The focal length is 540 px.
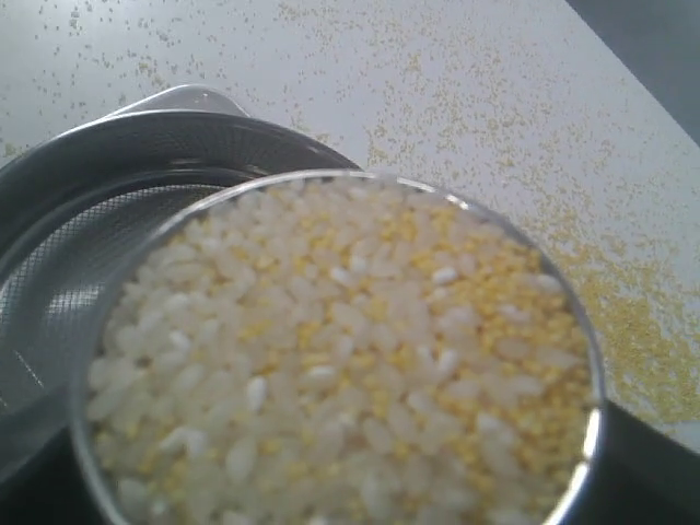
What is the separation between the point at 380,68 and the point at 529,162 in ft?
0.468

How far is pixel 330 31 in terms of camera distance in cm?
45.1

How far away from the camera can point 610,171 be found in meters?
0.456

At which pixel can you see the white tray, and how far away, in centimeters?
(181, 98), 32.6 centimeters

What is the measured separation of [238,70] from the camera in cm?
39.2

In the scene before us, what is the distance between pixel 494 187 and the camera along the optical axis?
1.320 ft

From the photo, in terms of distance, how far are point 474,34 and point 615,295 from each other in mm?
278

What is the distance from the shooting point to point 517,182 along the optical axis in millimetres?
414

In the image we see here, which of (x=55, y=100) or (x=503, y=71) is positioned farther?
(x=503, y=71)

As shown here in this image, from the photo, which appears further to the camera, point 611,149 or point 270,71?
point 611,149

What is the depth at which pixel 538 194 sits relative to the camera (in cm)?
41.3

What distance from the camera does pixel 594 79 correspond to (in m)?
0.534

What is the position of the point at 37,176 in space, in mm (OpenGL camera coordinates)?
(-138, 28, -241)

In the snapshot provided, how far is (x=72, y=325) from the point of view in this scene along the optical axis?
255mm

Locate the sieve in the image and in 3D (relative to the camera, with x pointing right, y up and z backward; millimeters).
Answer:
(66, 246), at (-137, -3, -264)

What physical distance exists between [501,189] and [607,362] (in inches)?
5.46

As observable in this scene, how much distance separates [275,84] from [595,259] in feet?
0.867

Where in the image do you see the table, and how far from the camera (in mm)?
(383, 56), 453 mm

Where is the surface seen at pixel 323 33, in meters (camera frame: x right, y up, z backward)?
(-0.021, 0.170, -0.446)
